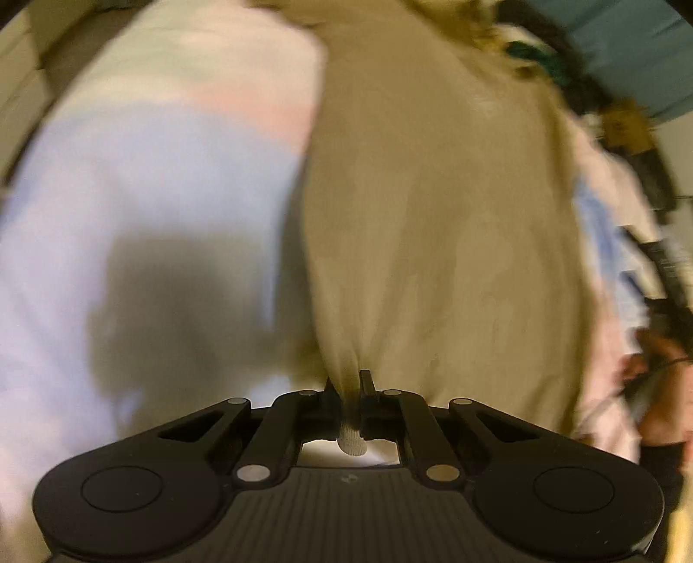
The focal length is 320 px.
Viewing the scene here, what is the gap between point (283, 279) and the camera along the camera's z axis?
0.722 feet

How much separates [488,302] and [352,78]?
25.6cm

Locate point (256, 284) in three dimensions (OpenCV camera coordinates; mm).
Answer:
(-63, -10, 212)

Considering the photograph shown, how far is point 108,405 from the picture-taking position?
15.7 centimetres

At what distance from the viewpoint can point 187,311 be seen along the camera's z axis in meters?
0.190

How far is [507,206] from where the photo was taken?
0.321 meters

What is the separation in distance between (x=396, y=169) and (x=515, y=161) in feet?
0.690

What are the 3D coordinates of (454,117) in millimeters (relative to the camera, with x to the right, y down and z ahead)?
(116, -201, 299)

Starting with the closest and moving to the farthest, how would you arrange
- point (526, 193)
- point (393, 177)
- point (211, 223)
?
point (211, 223), point (393, 177), point (526, 193)

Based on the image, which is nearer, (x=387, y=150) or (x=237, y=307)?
(x=237, y=307)

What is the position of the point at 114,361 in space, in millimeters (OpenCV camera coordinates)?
(-151, 40, 164)

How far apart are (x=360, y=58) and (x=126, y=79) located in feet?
0.769

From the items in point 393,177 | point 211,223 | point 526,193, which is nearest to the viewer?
point 211,223

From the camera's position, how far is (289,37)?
0.253 metres

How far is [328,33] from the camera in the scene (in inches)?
10.74

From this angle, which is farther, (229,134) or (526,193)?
(526,193)

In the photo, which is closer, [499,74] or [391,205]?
[391,205]

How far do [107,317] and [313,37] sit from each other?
0.340m

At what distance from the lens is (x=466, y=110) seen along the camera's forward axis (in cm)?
31.2

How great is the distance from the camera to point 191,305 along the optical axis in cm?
19.2

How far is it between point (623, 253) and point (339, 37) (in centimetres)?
68.4

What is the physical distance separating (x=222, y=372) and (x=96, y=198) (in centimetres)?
15.9

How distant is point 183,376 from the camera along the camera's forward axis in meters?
0.182
